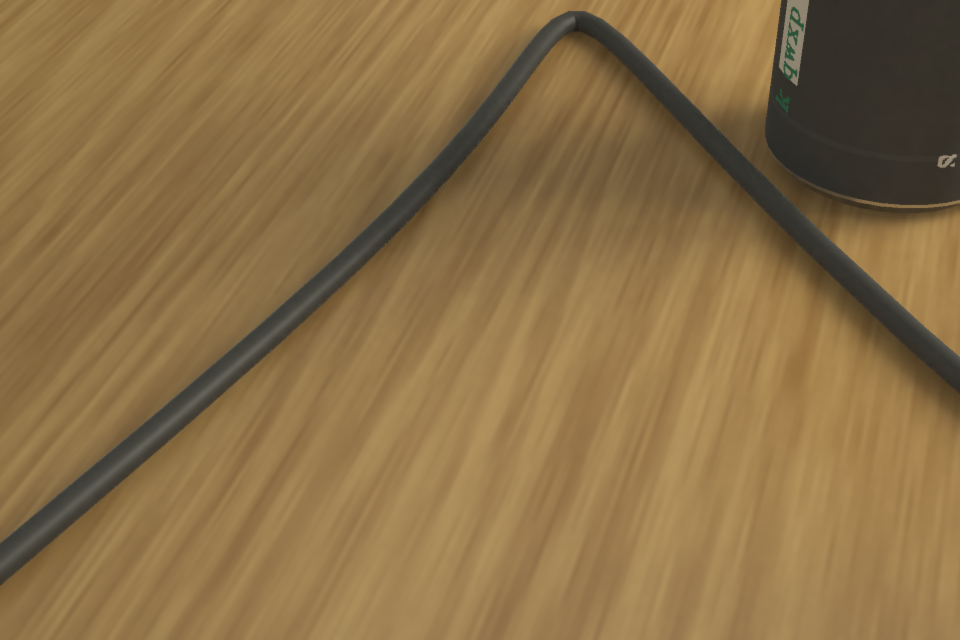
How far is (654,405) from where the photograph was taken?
1.233 ft

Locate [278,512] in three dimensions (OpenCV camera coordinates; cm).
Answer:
(-4.1, 3.9, 34.6)

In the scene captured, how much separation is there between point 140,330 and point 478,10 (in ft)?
0.627

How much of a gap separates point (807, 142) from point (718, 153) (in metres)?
0.027

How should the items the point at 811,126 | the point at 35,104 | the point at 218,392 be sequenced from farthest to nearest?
the point at 35,104
the point at 811,126
the point at 218,392

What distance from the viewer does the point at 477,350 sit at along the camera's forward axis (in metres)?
0.391

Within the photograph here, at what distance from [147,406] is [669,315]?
0.124 meters

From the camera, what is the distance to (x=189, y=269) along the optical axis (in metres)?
0.417

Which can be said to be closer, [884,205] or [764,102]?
[884,205]

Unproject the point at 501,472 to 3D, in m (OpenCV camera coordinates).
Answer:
(0.005, 0.032, 0.357)

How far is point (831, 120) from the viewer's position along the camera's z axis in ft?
1.415

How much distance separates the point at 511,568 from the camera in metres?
0.333

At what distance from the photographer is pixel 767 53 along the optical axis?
1.693 feet

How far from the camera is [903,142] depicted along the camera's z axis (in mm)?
426

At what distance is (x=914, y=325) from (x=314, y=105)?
18.7 centimetres

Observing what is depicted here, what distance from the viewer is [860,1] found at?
1.345ft

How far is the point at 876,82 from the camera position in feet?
1.374

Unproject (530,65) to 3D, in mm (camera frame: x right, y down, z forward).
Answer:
(15, -75, 496)

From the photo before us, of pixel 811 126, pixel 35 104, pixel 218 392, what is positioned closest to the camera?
pixel 218 392

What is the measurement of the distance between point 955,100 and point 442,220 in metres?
0.132

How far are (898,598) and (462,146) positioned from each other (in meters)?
0.184

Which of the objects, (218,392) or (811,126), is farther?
(811,126)
